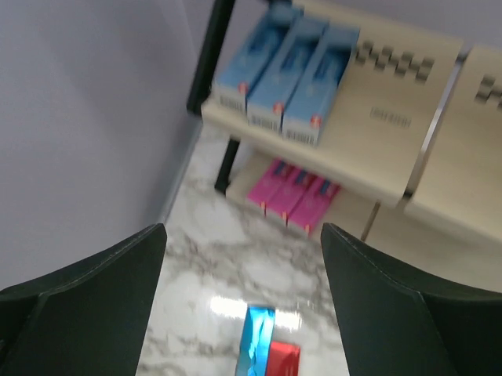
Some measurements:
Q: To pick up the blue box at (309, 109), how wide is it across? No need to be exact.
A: 0.04 meters
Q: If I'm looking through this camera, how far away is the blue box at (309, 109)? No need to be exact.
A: 0.30 meters
